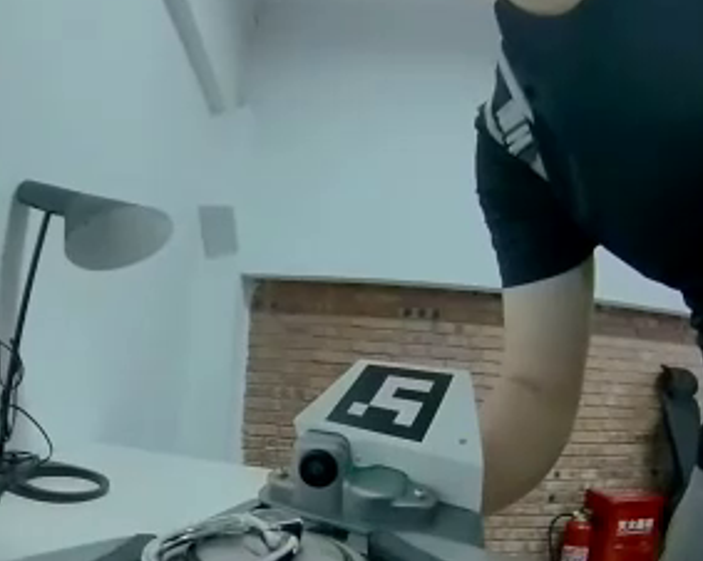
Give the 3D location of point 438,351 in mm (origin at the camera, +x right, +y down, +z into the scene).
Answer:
(402, 313, 1711)

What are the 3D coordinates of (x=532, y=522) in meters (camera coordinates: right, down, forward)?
(0.945, 1.117, 1.564)

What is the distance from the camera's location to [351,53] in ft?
6.422

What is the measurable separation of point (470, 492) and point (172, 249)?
3.985ft

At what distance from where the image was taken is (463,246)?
172.1 centimetres

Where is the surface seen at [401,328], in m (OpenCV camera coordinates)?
(0.229, 0.216, 1.723)

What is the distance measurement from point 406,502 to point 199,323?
141.2 centimetres

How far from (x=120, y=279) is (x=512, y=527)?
1.961 m

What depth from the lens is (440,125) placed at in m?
1.860

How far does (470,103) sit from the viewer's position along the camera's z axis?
1908 millimetres

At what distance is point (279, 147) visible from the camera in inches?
69.30

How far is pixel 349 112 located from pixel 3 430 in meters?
1.873

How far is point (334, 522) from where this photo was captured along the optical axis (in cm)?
14.4

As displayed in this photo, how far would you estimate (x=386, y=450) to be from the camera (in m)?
0.160

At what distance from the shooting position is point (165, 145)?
1.109 meters

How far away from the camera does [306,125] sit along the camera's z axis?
1.805m

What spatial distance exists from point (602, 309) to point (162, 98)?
2.120 meters

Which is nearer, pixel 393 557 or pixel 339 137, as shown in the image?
pixel 393 557

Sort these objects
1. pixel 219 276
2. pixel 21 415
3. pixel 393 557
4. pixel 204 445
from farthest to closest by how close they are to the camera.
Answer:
pixel 219 276, pixel 204 445, pixel 21 415, pixel 393 557

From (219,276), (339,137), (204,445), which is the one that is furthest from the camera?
(339,137)

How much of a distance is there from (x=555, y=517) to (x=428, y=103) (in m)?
2.125

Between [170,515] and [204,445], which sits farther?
[204,445]

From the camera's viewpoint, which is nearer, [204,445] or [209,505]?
[209,505]
